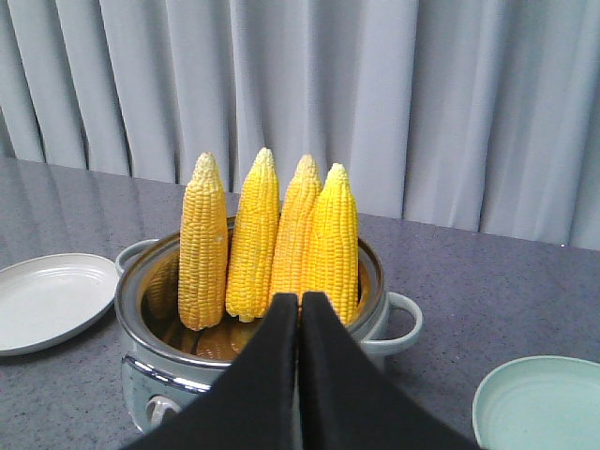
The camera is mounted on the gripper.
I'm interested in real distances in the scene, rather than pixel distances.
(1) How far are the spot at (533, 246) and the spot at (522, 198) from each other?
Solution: About 7.6 cm apart.
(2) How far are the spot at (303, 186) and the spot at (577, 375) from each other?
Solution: About 32.6 cm apart.
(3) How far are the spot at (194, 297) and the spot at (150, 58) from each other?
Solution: About 59.6 cm apart.
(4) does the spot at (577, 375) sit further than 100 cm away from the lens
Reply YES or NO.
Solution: NO.
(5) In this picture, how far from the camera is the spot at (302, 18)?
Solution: It's about 73.7 cm away.
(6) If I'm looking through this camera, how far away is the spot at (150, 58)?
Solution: The spot at (150, 58) sits about 88.7 cm away.
